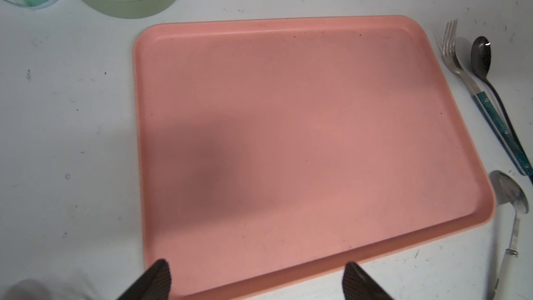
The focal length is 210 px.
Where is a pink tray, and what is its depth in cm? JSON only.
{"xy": [310, 164], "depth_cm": 23.0}
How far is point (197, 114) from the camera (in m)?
0.224
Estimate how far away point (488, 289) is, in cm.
22.9
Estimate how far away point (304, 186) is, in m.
0.222
